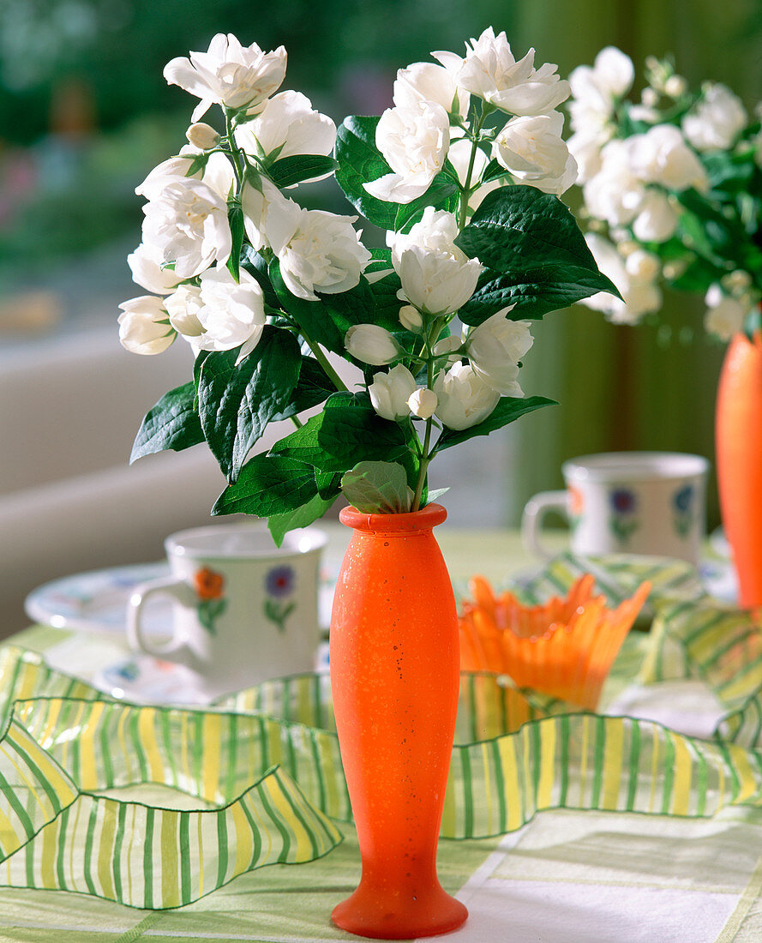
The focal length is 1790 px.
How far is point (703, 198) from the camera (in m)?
1.09
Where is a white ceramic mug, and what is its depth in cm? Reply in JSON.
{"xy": [235, 605], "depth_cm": 102.2}
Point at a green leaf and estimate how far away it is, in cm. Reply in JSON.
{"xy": [530, 293], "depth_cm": 73.7}
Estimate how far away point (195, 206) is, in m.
0.69
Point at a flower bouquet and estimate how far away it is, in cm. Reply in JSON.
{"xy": [364, 366], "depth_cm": 74.2}
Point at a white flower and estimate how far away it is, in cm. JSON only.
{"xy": [506, 76], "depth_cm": 72.8}
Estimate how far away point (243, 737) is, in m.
0.93
